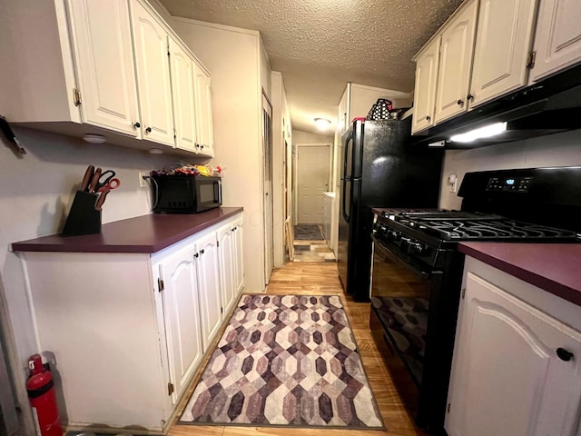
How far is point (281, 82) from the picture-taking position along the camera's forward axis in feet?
10.2

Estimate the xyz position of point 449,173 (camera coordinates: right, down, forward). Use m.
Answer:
(1.36, -0.38, 2.02)

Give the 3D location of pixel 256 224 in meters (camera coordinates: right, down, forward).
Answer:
(-0.36, 0.07, 2.51)

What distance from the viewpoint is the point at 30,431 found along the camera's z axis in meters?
1.08

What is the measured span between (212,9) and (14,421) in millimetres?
2836

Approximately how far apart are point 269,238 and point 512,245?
2366 millimetres

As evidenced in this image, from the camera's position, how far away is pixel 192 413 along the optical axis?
1240 mm

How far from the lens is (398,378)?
4.42 ft

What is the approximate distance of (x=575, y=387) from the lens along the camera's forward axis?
0.56m

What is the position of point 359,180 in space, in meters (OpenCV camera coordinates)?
(0.64, -0.35, 2.20)

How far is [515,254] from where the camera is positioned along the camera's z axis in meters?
0.80

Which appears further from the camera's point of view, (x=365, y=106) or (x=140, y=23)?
(x=365, y=106)

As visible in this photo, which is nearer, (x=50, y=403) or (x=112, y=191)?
(x=50, y=403)

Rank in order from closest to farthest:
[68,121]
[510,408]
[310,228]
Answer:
[510,408] → [68,121] → [310,228]

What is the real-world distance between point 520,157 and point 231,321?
7.64 ft

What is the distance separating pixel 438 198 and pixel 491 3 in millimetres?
1379

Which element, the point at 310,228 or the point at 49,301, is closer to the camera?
the point at 49,301

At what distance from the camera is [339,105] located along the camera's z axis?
3.79 meters

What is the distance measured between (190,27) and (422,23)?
6.53 feet

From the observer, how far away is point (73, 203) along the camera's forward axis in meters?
1.14

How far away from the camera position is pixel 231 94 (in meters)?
2.30

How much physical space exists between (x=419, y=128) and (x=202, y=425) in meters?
2.36

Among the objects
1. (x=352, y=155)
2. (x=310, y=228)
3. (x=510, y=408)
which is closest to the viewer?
(x=510, y=408)
